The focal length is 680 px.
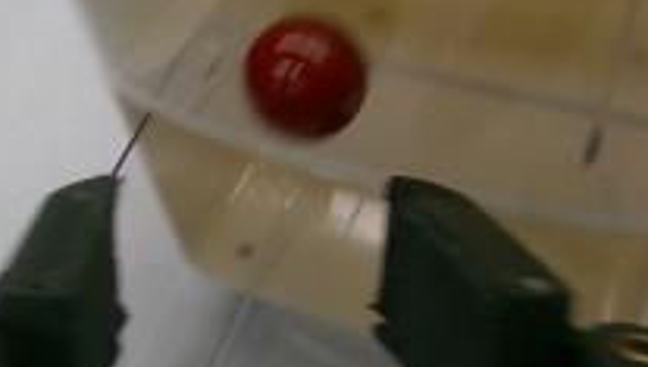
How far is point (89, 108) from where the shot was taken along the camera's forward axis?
0.958 feet

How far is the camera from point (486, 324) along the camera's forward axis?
0.243ft

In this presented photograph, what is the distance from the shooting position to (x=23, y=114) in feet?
0.964

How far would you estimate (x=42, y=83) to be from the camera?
0.305m

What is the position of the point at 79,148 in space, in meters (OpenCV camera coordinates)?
(-0.104, -0.015, 0.277)

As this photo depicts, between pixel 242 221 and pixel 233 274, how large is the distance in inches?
0.75

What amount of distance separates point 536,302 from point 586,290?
0.140 meters

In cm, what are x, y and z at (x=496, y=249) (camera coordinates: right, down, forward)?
(1.9, 0.7, 8.2)

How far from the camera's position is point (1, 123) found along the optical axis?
11.47 inches

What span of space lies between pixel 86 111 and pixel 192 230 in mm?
109

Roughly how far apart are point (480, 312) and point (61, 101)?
264 mm

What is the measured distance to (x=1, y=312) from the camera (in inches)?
2.70

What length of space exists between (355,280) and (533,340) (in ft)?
0.457

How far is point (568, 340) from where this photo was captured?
7.5 cm

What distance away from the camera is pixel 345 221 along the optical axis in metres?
0.222

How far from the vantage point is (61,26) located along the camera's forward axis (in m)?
0.330

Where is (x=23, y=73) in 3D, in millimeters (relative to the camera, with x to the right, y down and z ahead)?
(-146, -54, 311)
